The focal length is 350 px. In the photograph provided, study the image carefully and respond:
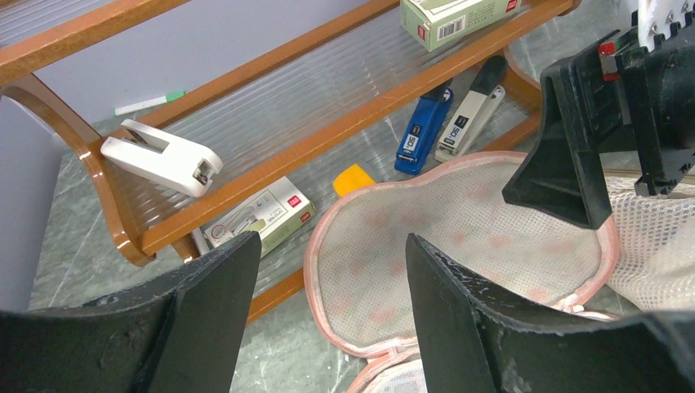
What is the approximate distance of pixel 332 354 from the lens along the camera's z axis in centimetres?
36.4

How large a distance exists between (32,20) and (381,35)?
0.287 m

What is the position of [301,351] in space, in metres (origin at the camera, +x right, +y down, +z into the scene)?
(-0.047, 0.160, 0.368)

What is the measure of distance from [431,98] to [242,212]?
0.873ft

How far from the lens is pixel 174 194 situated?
0.959 ft

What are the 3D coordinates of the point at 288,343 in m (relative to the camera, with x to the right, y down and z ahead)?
(-0.062, 0.154, 0.374)

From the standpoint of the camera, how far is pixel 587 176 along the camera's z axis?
20.5 cm

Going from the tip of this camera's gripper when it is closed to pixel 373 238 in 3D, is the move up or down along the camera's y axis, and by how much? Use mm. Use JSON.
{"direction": "down", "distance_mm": 27}

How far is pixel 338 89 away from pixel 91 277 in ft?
1.268

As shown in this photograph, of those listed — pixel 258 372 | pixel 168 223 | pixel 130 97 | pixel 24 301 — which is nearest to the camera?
pixel 168 223

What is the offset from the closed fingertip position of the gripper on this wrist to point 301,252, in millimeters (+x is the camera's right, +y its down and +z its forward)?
(-48, 47, 271)

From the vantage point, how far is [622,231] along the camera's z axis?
30.2 cm

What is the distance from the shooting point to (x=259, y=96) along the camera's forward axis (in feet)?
1.146

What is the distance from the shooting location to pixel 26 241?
479 millimetres

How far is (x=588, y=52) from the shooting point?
186 mm

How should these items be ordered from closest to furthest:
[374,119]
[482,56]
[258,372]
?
[374,119] < [482,56] < [258,372]

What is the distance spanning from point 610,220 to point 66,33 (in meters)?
0.407

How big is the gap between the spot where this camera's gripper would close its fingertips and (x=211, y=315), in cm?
6.2

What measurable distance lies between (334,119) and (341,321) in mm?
210

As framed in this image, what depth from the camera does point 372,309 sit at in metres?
0.381

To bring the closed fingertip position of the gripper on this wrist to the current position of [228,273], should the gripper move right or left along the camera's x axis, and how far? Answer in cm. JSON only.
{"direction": "left", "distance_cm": 3.1}

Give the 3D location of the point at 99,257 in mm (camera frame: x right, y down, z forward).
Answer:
(-318, 76, 452)

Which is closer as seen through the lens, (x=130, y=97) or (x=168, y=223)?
(x=168, y=223)

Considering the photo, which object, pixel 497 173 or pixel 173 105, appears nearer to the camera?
pixel 173 105

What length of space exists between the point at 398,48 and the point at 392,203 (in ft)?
0.538

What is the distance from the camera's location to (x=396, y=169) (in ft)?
1.524
